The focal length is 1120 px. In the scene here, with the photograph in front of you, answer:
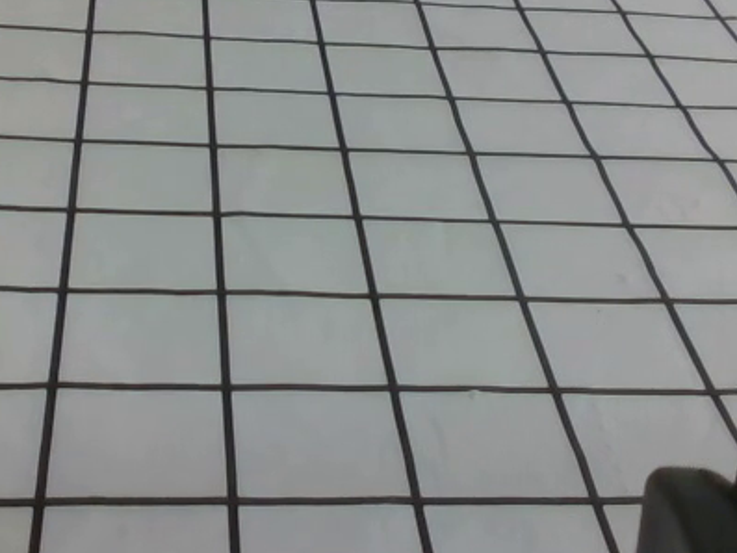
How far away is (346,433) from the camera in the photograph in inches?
13.42

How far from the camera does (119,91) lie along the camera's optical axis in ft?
1.53

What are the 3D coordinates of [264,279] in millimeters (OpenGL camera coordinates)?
(-36, -1, -391)

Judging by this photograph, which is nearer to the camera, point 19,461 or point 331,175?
point 19,461

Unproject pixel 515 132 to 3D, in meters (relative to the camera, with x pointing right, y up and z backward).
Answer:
(0.063, 0.062, -0.488)

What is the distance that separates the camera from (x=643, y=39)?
1.868 ft

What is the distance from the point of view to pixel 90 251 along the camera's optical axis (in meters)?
0.39

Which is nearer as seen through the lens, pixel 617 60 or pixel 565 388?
pixel 565 388

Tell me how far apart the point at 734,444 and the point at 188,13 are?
0.31m

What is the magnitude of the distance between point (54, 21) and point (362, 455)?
0.912 feet

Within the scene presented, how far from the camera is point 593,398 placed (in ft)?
1.21

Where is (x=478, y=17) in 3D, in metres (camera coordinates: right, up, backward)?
(0.054, 0.129, -0.564)

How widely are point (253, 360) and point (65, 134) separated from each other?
143 mm

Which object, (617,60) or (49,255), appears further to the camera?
(617,60)

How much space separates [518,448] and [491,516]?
3.0 centimetres

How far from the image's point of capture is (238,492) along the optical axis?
1.040 ft

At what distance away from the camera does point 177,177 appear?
1.406 ft

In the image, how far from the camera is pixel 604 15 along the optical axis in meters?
0.58

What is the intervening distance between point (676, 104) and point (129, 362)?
29.7 centimetres

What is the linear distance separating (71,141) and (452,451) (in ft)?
0.66

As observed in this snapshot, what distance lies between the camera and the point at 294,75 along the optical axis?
49.7cm
